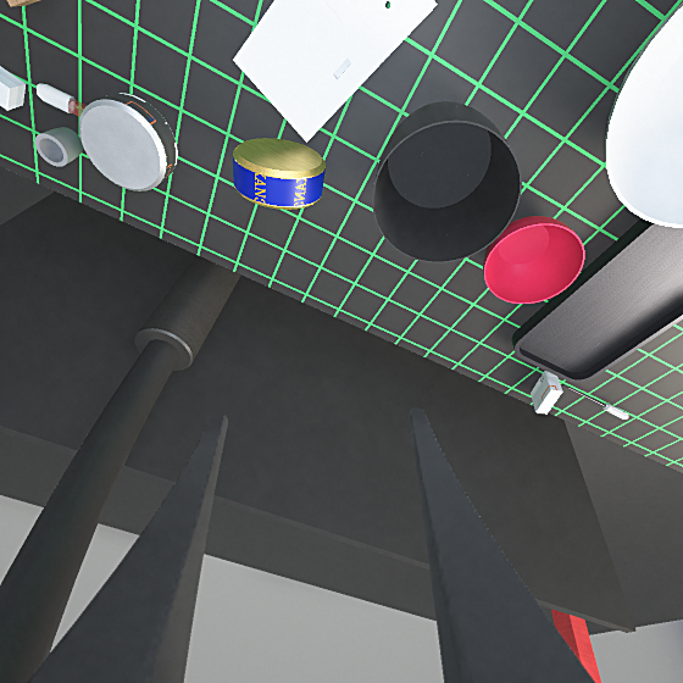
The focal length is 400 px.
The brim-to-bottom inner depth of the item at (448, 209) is 94mm.
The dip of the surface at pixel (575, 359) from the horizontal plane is 0 deg.
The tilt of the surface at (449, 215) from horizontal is 81 deg.
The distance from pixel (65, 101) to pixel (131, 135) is 78mm.
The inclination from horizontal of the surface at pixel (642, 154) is 41 deg.
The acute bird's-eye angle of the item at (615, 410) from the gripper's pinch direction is 29 deg.
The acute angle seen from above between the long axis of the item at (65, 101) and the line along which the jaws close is 27 deg.
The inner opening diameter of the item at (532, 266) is 90mm.
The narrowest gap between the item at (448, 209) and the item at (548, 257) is 31mm.
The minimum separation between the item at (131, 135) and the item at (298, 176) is 75mm.
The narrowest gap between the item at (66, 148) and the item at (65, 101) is 20mm.
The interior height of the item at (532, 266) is 47mm.
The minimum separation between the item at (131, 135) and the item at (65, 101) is 6mm.
